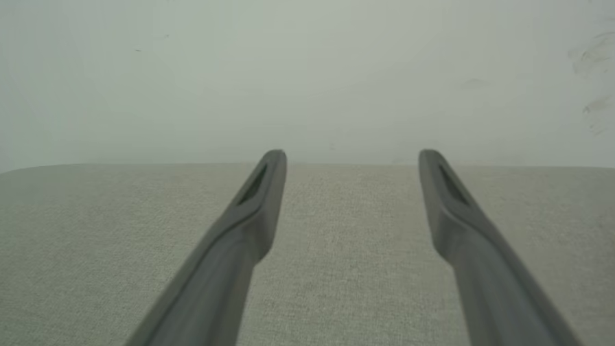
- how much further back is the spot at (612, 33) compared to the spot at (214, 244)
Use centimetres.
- Something like 38.5 centimeters.
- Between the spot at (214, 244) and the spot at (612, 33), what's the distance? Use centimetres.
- 68.4 centimeters or so.
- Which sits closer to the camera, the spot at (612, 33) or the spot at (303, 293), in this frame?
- The spot at (303, 293), by the look of it.
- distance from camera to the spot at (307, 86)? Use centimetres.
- The spot at (307, 86) sits about 64.3 centimeters away.
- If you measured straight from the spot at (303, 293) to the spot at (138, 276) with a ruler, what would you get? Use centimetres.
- Best guess: 15.5 centimeters.
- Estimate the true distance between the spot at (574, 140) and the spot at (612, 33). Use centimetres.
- It's about 19.3 centimeters.
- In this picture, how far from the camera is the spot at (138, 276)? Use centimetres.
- 32.8 centimeters.
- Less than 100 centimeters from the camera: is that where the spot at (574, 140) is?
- yep
